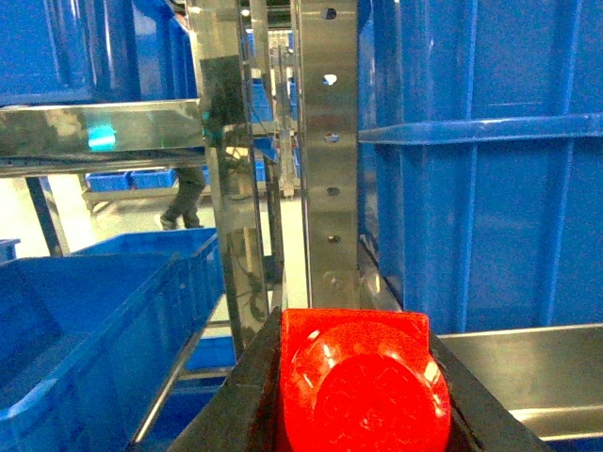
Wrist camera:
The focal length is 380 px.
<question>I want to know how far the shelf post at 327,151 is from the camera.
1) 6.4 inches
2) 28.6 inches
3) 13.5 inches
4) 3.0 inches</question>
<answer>3</answer>
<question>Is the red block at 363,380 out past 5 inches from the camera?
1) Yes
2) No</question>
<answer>2</answer>
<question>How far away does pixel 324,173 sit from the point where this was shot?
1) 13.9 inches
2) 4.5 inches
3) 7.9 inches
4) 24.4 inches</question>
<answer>1</answer>
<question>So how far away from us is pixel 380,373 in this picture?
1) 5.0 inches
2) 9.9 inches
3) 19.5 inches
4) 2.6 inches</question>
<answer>4</answer>
